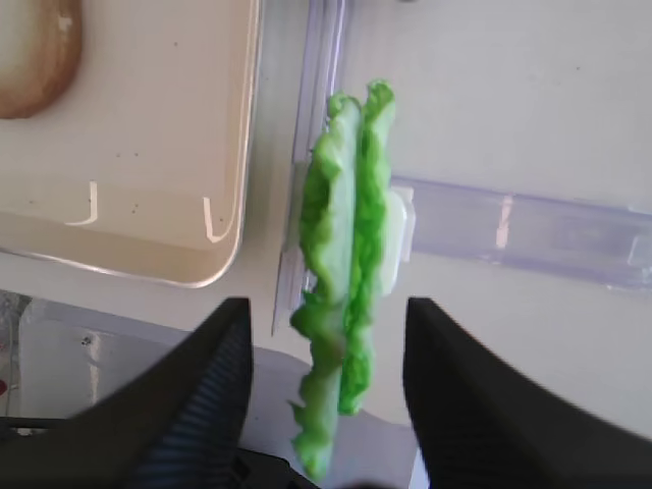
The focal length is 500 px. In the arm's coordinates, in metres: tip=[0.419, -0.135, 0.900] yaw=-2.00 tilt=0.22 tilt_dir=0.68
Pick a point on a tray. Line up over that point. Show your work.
Tray: pixel (123, 178)
Going straight down, the gripper lands at: (327, 330)
Error right in the picture ~ -0.127 m
Error up in the picture ~ 0.011 m
Picture right, in the arm's axes = (cos(yaw), sin(yaw)) = (cos(-2.00), sin(-2.00)) = (-0.416, -0.909)
Picture up, in the arm's axes = (-sin(yaw), cos(yaw)) = (0.909, -0.416)
Move = error right * picture right + error up * picture up = -0.127 * (-0.416, -0.909) + 0.011 * (0.909, -0.416) = (0.063, 0.111) m
Target = tip + move = (0.419, -0.135) + (0.063, 0.111) = (0.482, -0.024) m
Distance to move = sqrt(0.063**2 + 0.111**2) = 0.128 m
Lined up to begin with (within 0.02 m)? 0.128 >= 0.02, so no
